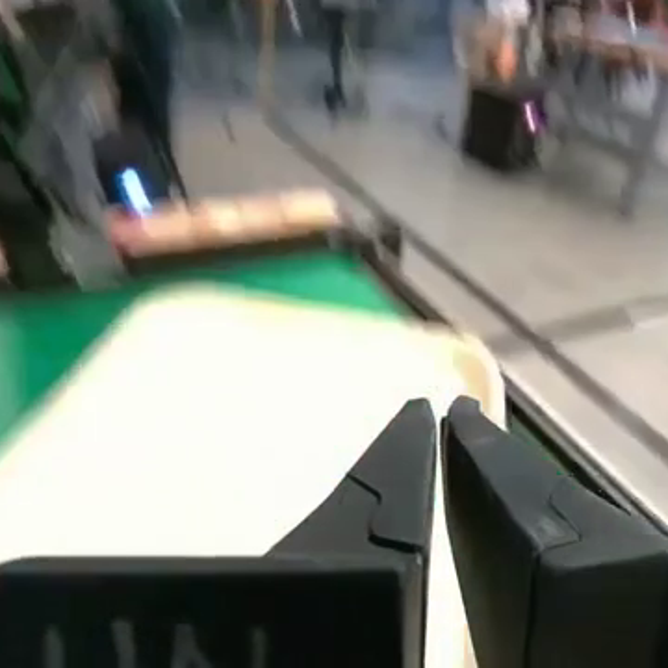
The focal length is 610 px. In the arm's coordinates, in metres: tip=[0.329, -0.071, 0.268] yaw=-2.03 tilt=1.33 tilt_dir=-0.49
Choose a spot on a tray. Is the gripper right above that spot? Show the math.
Tray: at (227, 444)
Spot straight below the gripper: below the image
Gap right in the image ≈ -0.103 m
Gap up in the image ≈ 0.245 m
Image right, in the arm's axes = (cos(yaw), sin(yaw)) = (cos(-2.03), sin(-2.03)) = (-0.443, -0.896)
Image up, in the arm's axes = (-sin(yaw), cos(yaw)) = (0.896, -0.443)
Move = gap right * image right + gap up * image up = -0.103 * (-0.443, -0.896) + 0.245 * (0.896, -0.443) = (0.265, -0.016) m
New position = tip + move = (0.329, -0.071) + (0.265, -0.016) = (0.594, -0.087) m
Distance to move = sqrt(0.265^2 + (-0.016)^2) = 0.265 m
Lined up (within 0.02 m)? 0.265 >= 0.02, so no
